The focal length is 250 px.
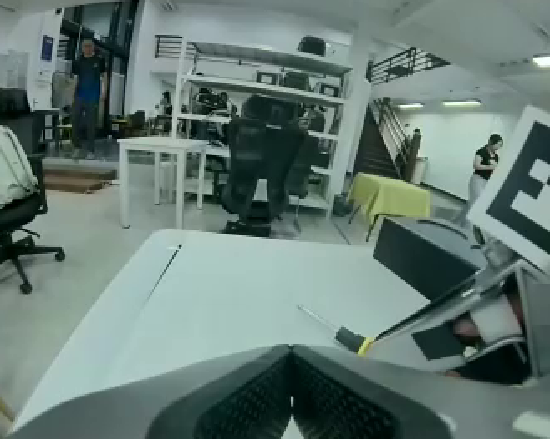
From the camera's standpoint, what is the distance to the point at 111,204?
99.92 inches

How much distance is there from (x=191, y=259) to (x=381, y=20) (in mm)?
3988

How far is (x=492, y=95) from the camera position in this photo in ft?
12.585

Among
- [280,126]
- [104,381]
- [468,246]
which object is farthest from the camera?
[280,126]

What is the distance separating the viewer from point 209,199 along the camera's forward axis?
3.074m

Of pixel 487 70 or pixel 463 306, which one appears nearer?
pixel 463 306

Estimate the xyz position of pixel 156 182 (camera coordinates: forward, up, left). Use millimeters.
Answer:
(2682, 411, 1320)

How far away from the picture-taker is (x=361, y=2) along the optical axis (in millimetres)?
2606

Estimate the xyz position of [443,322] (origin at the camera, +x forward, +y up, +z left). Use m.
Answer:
(0.115, -0.057, -0.092)

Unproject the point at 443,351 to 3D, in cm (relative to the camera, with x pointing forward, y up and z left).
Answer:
(11.2, -7.3, -9.3)

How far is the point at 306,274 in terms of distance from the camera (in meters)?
0.315

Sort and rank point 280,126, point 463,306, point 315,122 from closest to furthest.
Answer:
point 463,306 → point 280,126 → point 315,122

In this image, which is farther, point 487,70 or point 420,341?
point 487,70

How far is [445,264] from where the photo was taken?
0.850 feet

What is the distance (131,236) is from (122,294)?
6.785 ft

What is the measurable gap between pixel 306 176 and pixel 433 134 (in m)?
4.616

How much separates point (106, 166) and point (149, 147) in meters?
2.210

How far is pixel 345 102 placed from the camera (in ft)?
8.839

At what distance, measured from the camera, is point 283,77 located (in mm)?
2729

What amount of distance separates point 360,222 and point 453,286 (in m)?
3.088

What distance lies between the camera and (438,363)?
0.376 feet

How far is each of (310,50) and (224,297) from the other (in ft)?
10.066

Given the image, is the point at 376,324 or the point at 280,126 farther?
the point at 280,126
